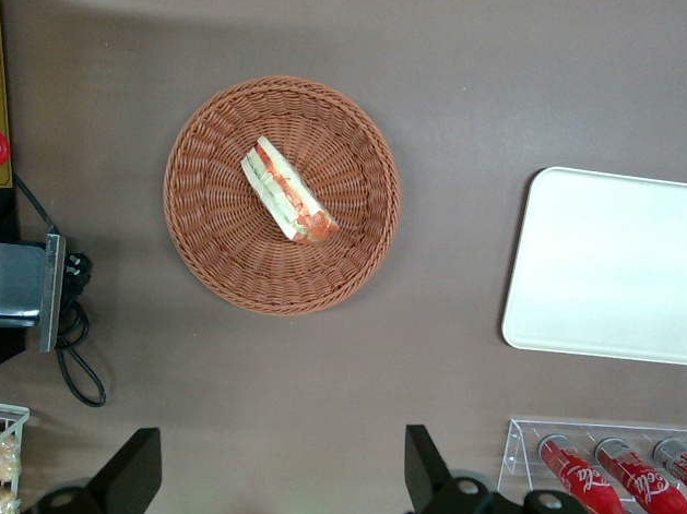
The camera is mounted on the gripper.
Prompt: What's the camera depth reading for the basket at (212, 248) (centimeters)?
Response: 57.5 cm

Prompt: Which object has the greater depth, the sandwich at (288, 193) or the tray at (604, 260)?
Response: The tray

Prompt: how far away is the spot at (69, 315) from the camera in this shot
Answer in centimeters.
Response: 59.3 cm

